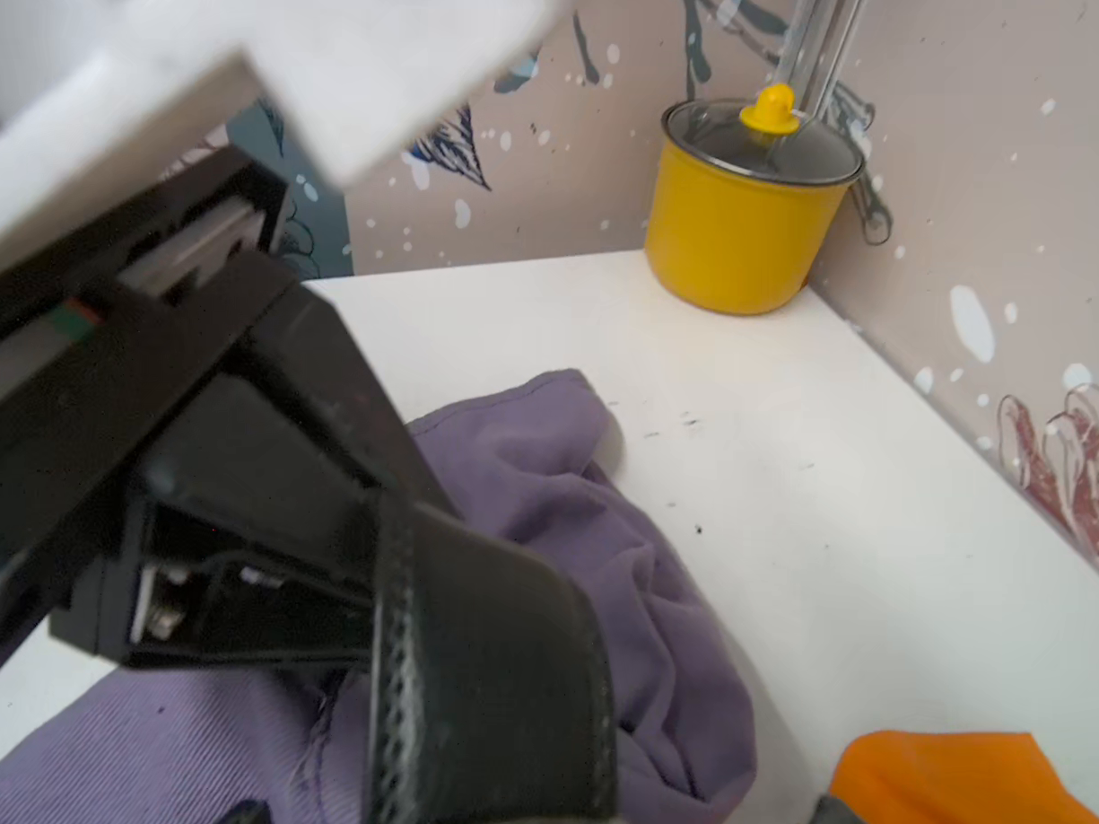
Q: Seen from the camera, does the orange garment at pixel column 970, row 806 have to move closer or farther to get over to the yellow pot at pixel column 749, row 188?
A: Farther.
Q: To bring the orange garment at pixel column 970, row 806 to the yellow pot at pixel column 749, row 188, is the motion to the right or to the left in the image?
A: Left.
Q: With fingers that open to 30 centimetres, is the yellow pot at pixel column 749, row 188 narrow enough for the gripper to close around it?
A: Yes.
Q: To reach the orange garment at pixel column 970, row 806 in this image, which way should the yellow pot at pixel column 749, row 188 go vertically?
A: Down.
